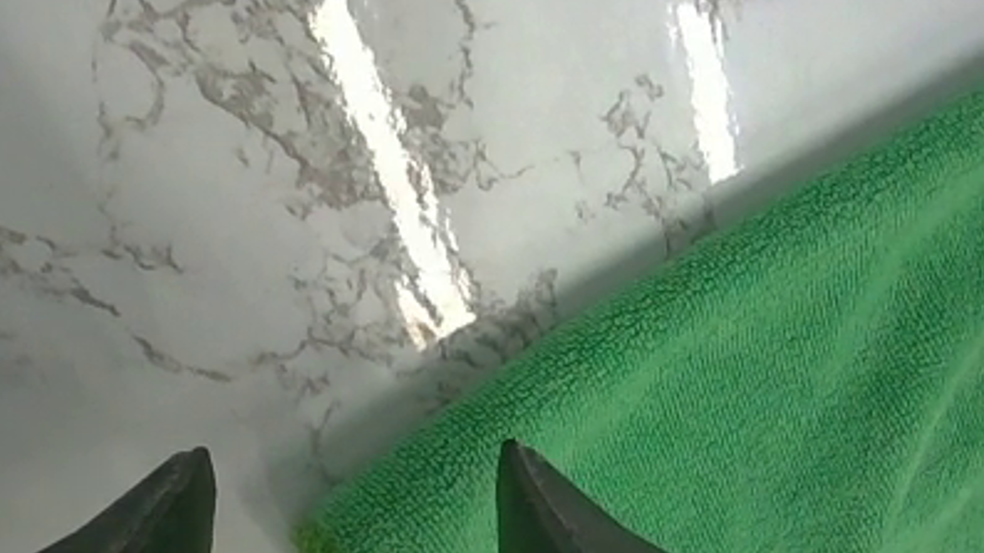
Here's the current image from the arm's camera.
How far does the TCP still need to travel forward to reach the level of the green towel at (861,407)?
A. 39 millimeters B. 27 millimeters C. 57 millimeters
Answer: A
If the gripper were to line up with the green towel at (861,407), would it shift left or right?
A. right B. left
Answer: A
